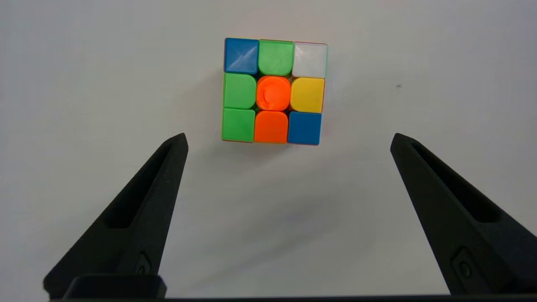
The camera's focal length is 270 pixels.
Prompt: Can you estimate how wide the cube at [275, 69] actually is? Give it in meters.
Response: roughly 0.055 m

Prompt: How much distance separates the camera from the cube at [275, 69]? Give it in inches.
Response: roughly 5.7 in

